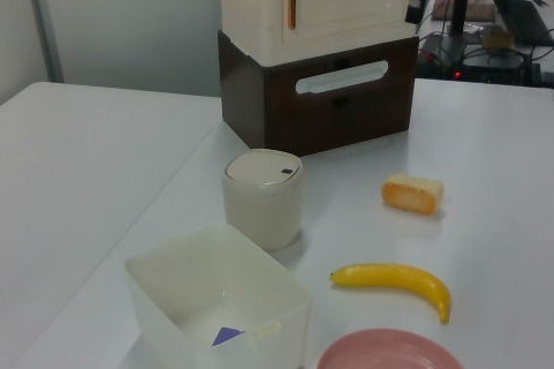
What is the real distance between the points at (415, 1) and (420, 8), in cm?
1.5
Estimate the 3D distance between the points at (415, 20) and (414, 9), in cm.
1.5
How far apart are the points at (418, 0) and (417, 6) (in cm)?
0.8
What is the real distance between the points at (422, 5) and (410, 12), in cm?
1.8
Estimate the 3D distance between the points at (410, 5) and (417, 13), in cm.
1.5
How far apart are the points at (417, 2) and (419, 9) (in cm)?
1.3
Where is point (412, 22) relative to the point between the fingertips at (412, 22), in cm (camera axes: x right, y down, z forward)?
-0.2, 0.2, -0.7
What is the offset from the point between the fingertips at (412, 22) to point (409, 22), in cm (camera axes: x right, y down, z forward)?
-0.6, 0.1, -0.4
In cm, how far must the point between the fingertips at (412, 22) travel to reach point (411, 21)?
0.8
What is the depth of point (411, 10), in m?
1.026
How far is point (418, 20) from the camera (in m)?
1.034
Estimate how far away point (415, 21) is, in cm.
103.2
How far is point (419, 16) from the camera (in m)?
1.031
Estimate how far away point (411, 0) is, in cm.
101.8
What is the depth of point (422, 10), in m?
1.026
